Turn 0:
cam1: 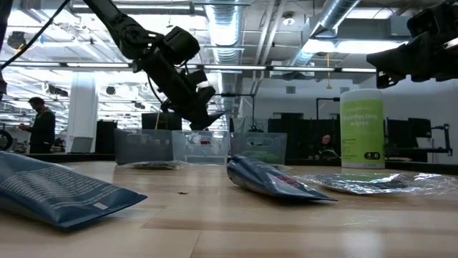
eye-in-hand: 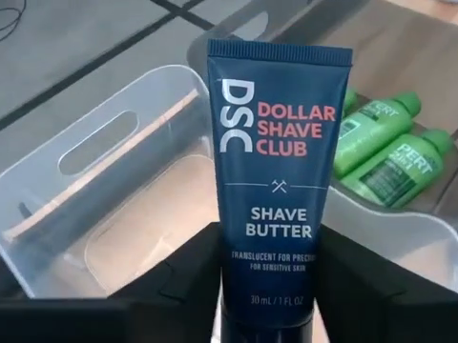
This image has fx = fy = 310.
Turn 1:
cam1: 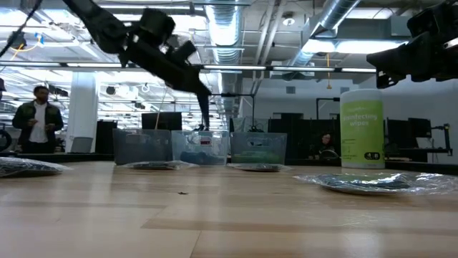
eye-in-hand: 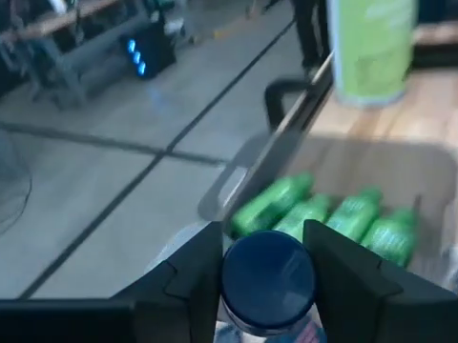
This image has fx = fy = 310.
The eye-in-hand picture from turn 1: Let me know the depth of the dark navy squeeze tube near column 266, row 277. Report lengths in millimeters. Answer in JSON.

{"result_mm": 102}

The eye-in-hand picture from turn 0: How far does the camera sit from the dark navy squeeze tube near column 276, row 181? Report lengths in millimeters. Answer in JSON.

{"result_mm": 83}

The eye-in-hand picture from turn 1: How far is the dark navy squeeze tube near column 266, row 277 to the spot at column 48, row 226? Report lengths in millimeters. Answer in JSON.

{"result_mm": 2149}

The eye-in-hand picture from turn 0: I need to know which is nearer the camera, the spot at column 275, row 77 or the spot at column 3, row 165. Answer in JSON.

{"result": "spot at column 275, row 77"}

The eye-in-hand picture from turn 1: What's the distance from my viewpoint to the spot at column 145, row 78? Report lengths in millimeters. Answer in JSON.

{"result_mm": 3498}

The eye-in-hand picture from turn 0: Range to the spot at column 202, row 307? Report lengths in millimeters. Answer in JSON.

{"result_mm": 72}

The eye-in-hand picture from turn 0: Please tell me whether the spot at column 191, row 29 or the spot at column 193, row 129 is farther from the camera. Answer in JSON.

{"result": "spot at column 191, row 29"}

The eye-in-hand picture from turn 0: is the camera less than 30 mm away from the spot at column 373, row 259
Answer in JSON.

{"result": false}

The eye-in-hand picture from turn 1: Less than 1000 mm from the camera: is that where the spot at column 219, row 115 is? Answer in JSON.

{"result": false}

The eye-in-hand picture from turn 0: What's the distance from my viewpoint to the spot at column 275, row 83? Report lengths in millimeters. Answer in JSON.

{"result_mm": 79}

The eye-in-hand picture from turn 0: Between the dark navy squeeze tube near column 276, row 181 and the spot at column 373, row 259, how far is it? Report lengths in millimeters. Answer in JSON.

{"result_mm": 31}

